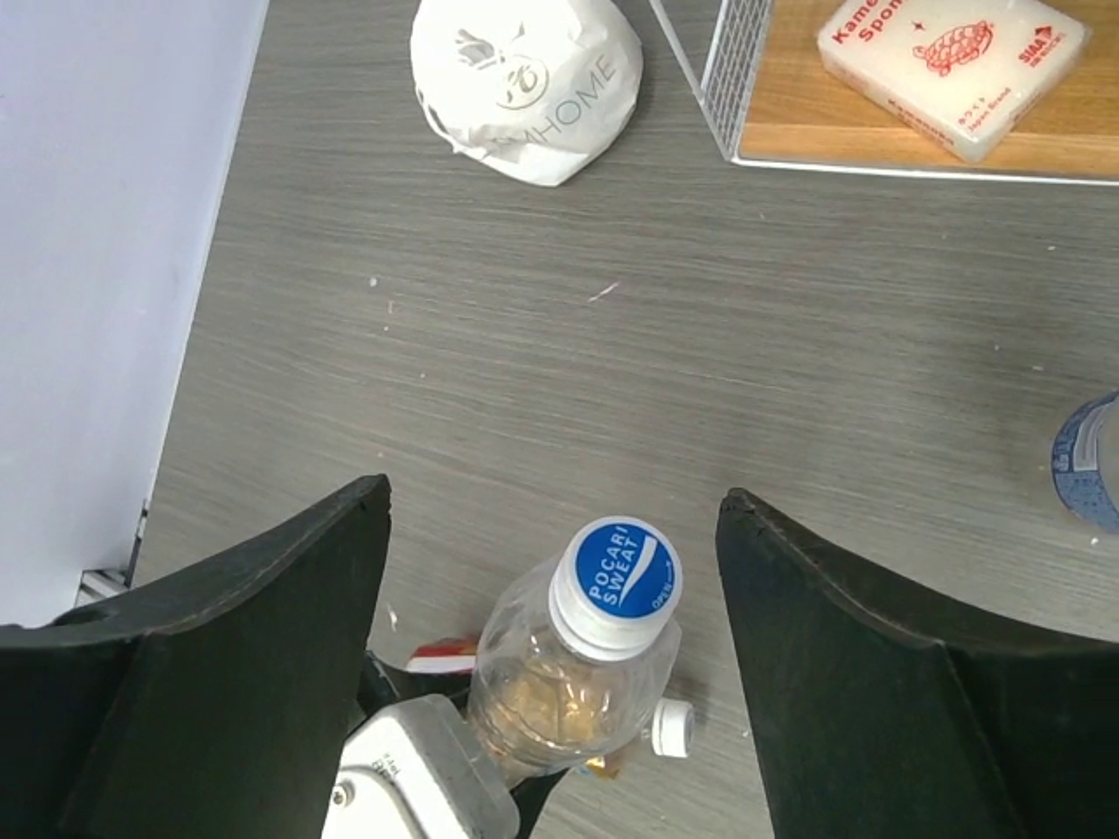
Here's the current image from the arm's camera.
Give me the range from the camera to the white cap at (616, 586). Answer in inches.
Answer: 6.3 inches
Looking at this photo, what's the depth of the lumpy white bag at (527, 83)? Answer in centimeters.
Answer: 39.6 centimeters
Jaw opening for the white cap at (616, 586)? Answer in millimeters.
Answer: 29 millimeters
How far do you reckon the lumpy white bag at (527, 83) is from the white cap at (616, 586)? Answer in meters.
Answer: 0.335 meters
